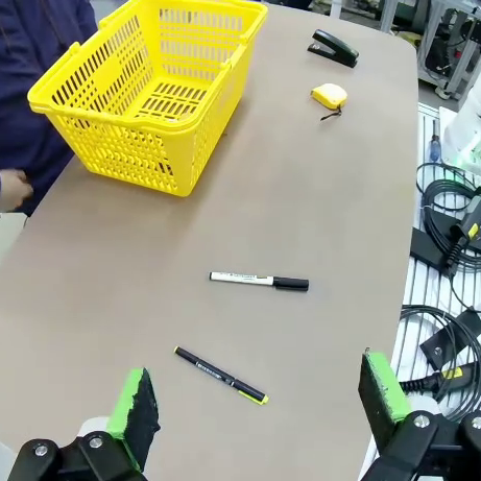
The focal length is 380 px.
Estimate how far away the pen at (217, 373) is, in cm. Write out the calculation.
True size ≈ 13.5 cm
Endpoints: (174, 348), (266, 402)
Apparent size = √((266 − 174)² + (402 − 348)²) = 107 px
Depth = focal length × true size ÷ apparent size = 380 × 13.5 ÷ 107 = 47.9 cm
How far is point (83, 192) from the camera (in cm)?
59.4
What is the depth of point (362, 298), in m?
0.51
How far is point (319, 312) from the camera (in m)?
0.50
